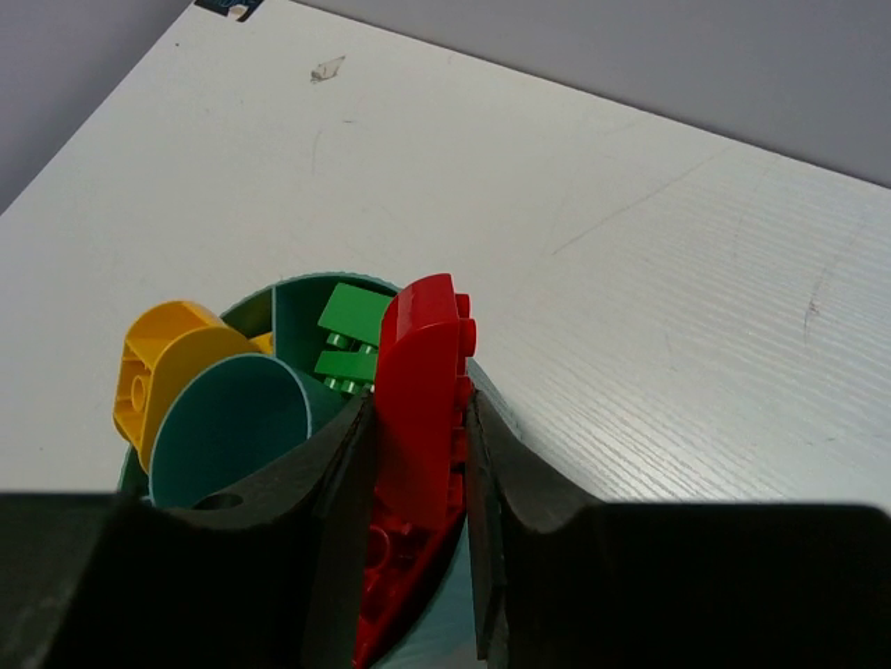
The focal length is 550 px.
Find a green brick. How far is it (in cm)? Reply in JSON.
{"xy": [350, 335], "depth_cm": 20.4}
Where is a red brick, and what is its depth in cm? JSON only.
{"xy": [426, 347], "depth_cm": 12.5}
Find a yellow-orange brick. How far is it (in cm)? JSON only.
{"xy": [148, 378], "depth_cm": 19.4}
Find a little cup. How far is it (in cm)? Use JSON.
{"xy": [231, 427], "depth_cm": 19.6}
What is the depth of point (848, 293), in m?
0.227
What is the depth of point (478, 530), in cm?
9.0
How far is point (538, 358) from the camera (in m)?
0.269
